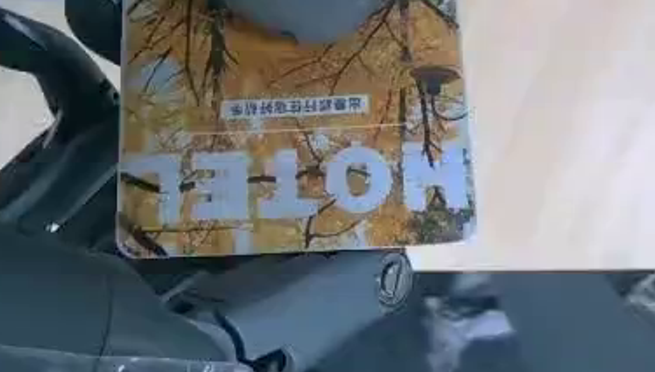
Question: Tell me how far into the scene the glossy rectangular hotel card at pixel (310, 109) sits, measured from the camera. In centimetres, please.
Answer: The glossy rectangular hotel card at pixel (310, 109) appears at a camera distance of 11.7 centimetres.

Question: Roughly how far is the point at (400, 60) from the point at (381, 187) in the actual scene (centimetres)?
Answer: The distance from the point at (400, 60) to the point at (381, 187) is 2.0 centimetres.

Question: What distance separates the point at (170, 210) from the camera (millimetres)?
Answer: The point at (170, 210) appears at a camera distance of 117 millimetres.

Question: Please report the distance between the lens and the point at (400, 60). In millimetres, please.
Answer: The camera is separated from the point at (400, 60) by 118 millimetres.

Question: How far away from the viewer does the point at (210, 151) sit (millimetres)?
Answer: The camera sees the point at (210, 151) at a depth of 117 millimetres.

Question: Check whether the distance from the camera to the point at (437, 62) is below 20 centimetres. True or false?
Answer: True.

